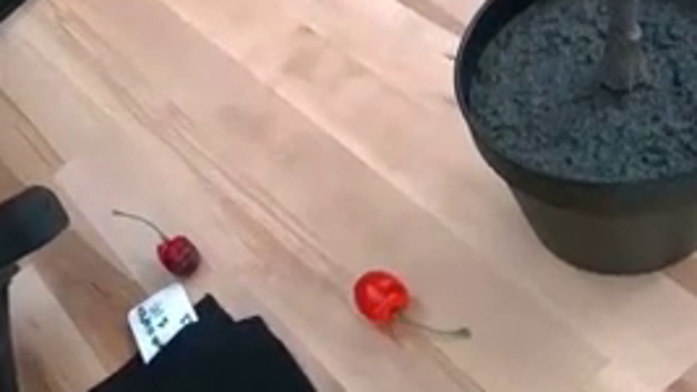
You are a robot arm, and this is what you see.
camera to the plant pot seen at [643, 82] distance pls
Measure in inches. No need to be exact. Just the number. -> 14
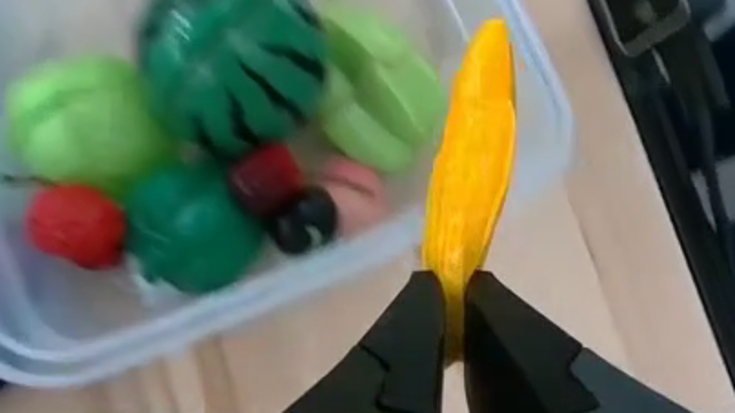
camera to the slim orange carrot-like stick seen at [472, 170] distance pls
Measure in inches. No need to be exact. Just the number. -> 4
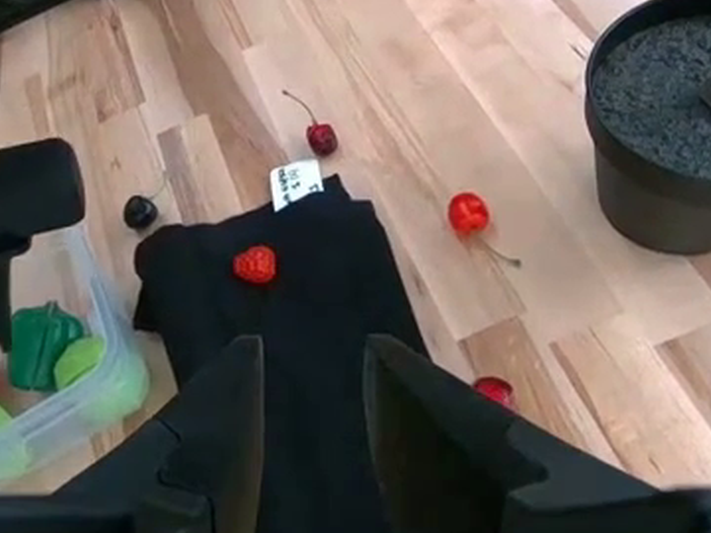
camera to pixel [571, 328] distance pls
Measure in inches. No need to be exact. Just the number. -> 15
